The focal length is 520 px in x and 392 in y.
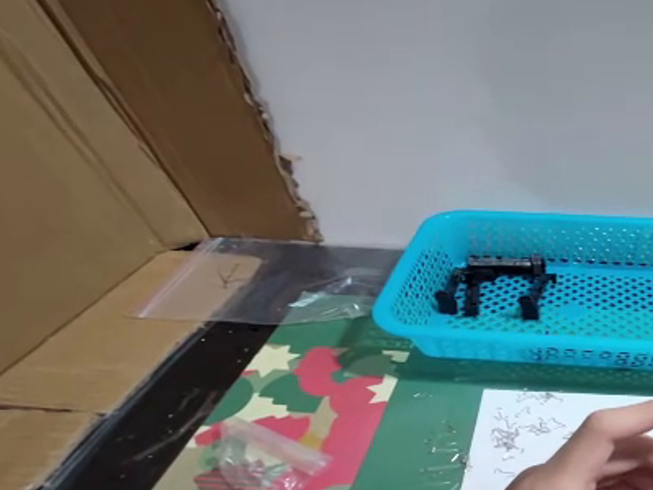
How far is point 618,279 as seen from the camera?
430 millimetres

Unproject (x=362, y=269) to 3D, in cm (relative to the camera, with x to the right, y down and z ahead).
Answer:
(3.4, 3.0, 53.5)

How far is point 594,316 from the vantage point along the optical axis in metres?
0.394

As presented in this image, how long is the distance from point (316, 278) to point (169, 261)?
0.478ft

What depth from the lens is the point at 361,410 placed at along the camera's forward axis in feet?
1.191

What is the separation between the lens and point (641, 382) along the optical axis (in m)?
0.320

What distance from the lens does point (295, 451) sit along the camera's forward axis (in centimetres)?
34.1

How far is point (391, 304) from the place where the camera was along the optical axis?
38.9 cm

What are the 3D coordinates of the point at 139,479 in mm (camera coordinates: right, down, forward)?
(-111, 191, 360)

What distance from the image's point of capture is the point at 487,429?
1.043 feet

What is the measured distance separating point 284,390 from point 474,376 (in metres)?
0.137

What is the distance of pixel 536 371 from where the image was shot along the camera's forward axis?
13.91 inches

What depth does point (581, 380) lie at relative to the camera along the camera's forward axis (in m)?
0.336

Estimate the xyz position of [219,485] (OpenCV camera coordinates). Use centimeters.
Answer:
(-6.5, 19.2, 33.6)
